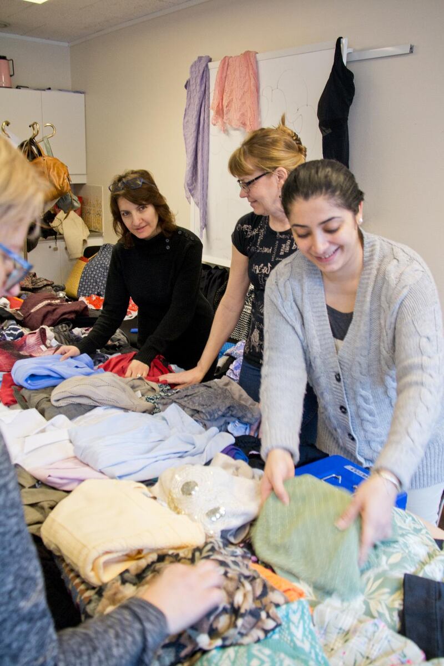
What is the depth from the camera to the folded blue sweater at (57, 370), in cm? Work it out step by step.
Edge pixels: (16, 385), (103, 370)
Physical size across the line of sight ≈ 30.6 cm
Apparent size = sqrt((103 - 16)^2 + (385 - 370)^2) = 88 px
Focal length ≈ 560 px
Distance = focal length * physical size / apparent size = 560 * 30.6 / 88 = 194.7 cm
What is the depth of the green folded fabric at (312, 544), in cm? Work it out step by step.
Edge pixels: (316, 477), (317, 598)
Physical size across the line of sight ≈ 22.4 cm
Apparent size = sqrt((317 - 316)^2 + (598 - 477)^2) = 121 px
Distance = focal length * physical size / apparent size = 560 * 22.4 / 121 = 103.7 cm
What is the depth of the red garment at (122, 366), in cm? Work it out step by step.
Edge pixels: (105, 361), (170, 370)
Physical size across the line of sight ≈ 26.0 cm
Apparent size = sqrt((170 - 105)^2 + (370 - 361)^2) = 66 px
Distance = focal length * physical size / apparent size = 560 * 26.0 / 66 = 220.6 cm
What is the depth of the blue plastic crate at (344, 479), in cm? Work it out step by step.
Edge pixels: (296, 468), (406, 504)
Physical size across the line of sight ≈ 28.2 cm
Apparent size = sqrt((406 - 296)^2 + (504 - 468)^2) = 116 px
Distance = focal length * physical size / apparent size = 560 * 28.2 / 116 = 136.1 cm
